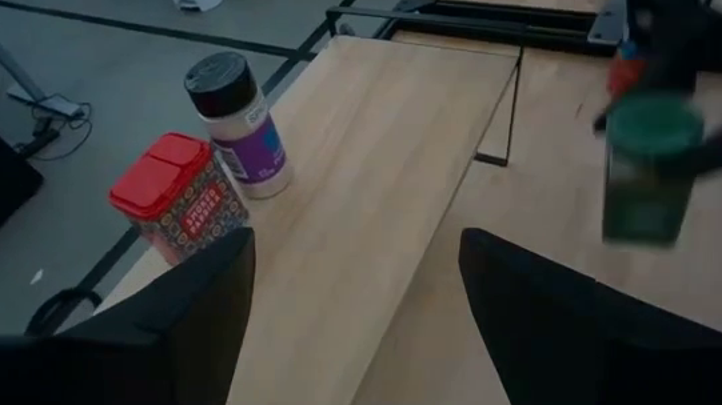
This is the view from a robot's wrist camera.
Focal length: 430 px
Scanning the camera image from right to left, does the purple-labelled jar show up later than the gripper?
=> Yes.
Is the purple-labelled jar inside a full-height crop that spans from the image's left edge to the gripper?
=> Yes.
